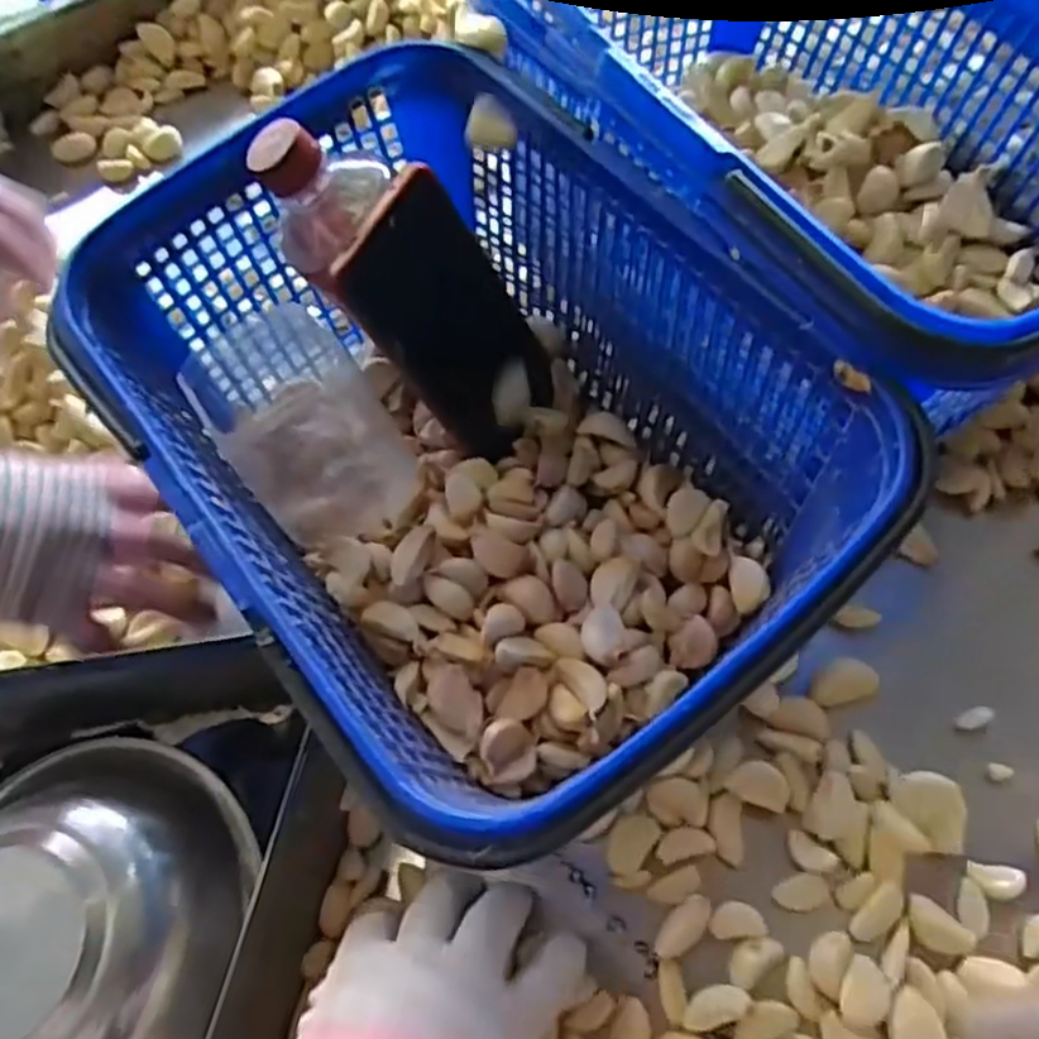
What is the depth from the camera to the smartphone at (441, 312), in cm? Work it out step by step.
Edge pixels: (370, 216), (518, 436)
True size parallel to the image plane ≈ 13.2 cm
Apparent size = √((518 − 370)² + (436 − 216)²) = 265 px
Focal length ≈ 890 px
Distance = focal length × true size ÷ apparent size = 890 × 13.2 ÷ 265 = 44.3 cm
